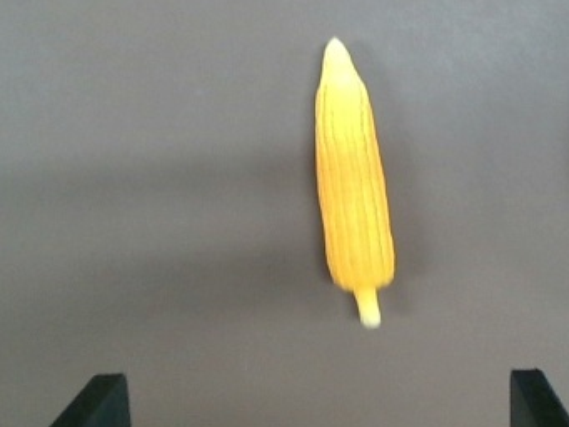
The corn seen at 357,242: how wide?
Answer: Approximately 47 mm.
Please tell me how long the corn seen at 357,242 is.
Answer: Best guess, 212 mm.
